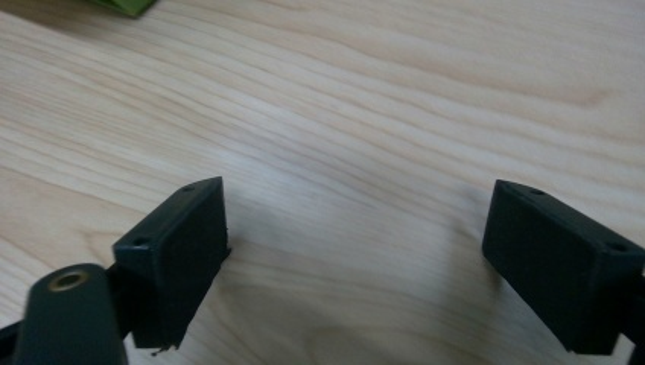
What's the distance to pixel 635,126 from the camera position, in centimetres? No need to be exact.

Somewhere near 12 centimetres.

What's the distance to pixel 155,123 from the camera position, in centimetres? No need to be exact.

Somewhere near 12 centimetres.

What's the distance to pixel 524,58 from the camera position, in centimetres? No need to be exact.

Somewhere near 14 centimetres.

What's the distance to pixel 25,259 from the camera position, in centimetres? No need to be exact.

Somewhere near 10 centimetres.

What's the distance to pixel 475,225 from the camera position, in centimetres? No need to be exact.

Somewhere near 10 centimetres.

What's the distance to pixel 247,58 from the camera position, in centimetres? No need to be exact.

Somewhere near 14 centimetres.

